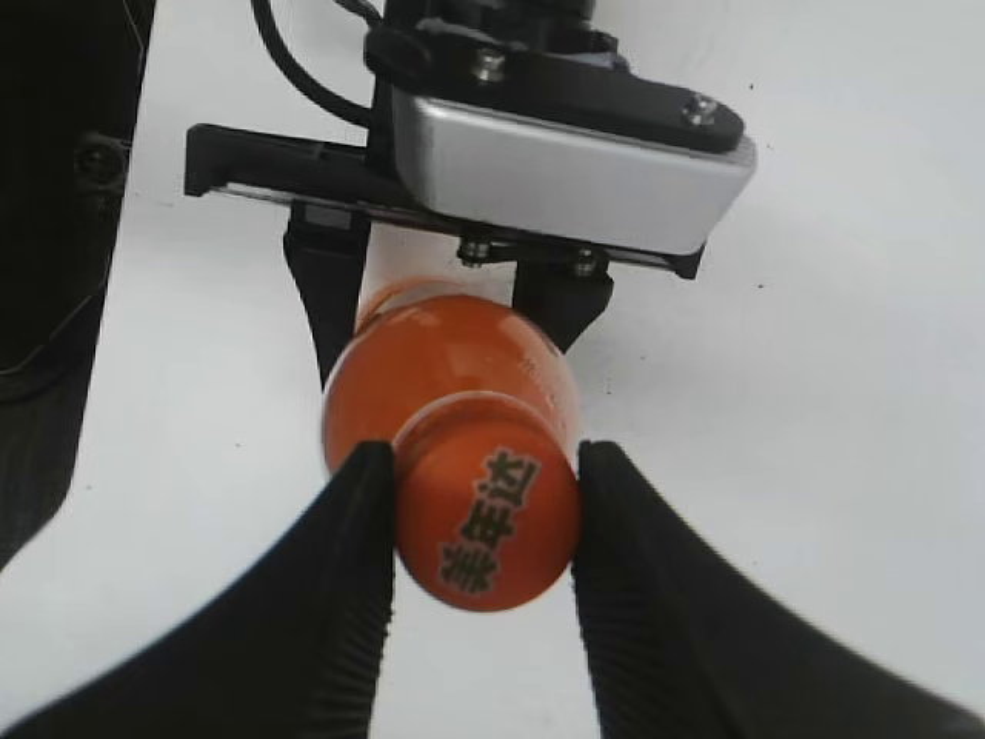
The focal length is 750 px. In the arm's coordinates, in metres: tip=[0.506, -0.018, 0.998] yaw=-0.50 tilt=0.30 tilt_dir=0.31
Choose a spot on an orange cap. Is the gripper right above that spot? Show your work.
Orange cap: at (488, 522)
Spot straight below the gripper: (489, 500)
Offset right in the picture ≈ -0.002 m
Offset up in the picture ≈ 0.001 m
Picture right, in the arm's axes = (cos(yaw), sin(yaw)) = (cos(-0.50), sin(-0.50)) = (0.878, -0.479)
Picture up, in the arm's axes = (-sin(yaw), cos(yaw)) = (0.479, 0.878)
Move = offset right × picture right + offset up × picture up = -0.002 × (0.878, -0.479) + 0.001 × (0.479, 0.878) = (-0.001, 0.002) m
Goal = tip + move = (0.506, -0.018) + (-0.001, 0.002) = (0.505, -0.016) m
Length of the move = √((-0.001)² + 0.002²) = 0.002 m
Lined up (within 0.02 m)? 0.002 < 0.02, so yes
